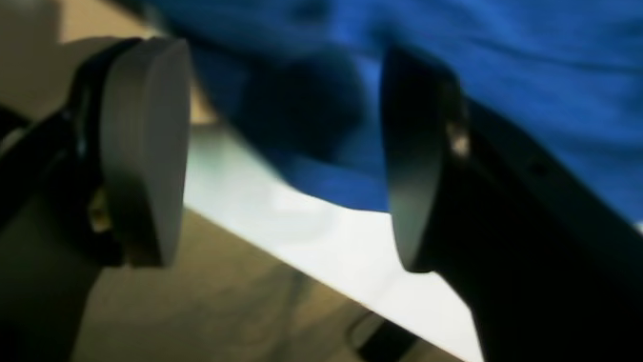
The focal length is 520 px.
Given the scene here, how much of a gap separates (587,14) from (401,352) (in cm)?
126.8

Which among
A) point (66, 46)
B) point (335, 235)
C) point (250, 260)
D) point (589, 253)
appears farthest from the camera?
point (250, 260)

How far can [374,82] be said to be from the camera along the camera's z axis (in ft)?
0.530

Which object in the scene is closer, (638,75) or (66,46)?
(66,46)

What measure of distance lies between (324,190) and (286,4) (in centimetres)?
6.1

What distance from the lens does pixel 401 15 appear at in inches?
6.16

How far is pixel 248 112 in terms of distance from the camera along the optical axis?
0.157 meters

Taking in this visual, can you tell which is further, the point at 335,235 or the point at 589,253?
the point at 335,235

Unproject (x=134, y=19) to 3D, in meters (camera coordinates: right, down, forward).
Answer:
(-0.051, -0.044, 0.136)

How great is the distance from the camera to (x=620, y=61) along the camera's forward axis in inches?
7.49

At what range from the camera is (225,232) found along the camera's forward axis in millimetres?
1074

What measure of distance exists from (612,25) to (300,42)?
0.111 m

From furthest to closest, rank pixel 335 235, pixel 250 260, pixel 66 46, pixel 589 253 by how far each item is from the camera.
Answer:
1. pixel 250 260
2. pixel 335 235
3. pixel 66 46
4. pixel 589 253

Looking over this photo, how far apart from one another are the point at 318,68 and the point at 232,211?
0.057 meters

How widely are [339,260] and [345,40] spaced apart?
8.5cm

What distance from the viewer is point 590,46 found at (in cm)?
18.4

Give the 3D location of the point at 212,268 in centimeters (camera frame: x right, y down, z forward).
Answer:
(-23.0, 18.0, 110.5)

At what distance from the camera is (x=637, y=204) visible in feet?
0.717

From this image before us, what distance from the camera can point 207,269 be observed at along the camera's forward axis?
43.33 inches

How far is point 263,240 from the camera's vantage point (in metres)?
0.185

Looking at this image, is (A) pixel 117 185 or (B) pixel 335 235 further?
(B) pixel 335 235

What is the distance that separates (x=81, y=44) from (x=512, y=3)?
0.132 metres

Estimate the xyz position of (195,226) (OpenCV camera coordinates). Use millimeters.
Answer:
(-254, 89, 1046)
